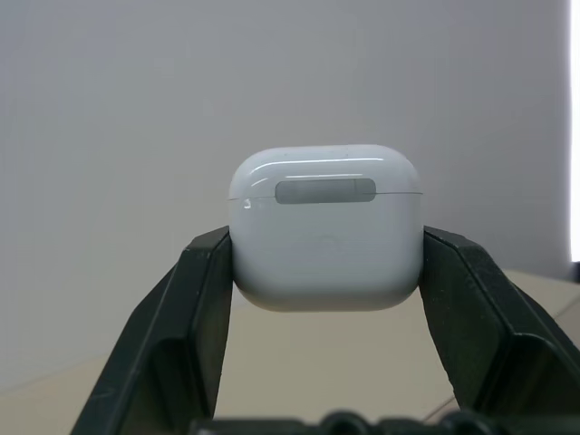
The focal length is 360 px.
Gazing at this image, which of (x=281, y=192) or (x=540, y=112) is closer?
(x=281, y=192)

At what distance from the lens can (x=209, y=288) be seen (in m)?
0.071

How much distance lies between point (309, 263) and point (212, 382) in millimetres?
34

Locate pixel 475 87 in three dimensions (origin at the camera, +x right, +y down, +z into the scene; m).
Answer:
(0.419, -0.300, 0.796)

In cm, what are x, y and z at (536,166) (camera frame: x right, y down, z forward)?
(59.6, -13.0, 85.2)

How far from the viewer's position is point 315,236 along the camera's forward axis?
0.285ft

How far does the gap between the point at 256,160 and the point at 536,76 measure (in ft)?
3.249

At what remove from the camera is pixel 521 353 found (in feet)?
0.196

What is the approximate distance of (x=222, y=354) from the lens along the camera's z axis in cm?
8.1

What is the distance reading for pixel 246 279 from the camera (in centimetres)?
9.0

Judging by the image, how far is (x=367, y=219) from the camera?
86 millimetres

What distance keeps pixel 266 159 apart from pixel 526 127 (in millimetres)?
957

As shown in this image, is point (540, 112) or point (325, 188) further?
point (540, 112)

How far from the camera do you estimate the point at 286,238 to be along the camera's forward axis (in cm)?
8.7

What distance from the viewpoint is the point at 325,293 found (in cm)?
8.8

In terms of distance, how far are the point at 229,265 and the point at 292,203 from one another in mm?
23

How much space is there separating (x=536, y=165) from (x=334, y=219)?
0.974 metres

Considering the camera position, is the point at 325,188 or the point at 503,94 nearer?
the point at 325,188

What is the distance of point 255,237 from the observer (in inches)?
3.46

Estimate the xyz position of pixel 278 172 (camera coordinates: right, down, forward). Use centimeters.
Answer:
(-0.3, -1.1, 8.6)

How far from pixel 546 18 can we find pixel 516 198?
16.53 inches
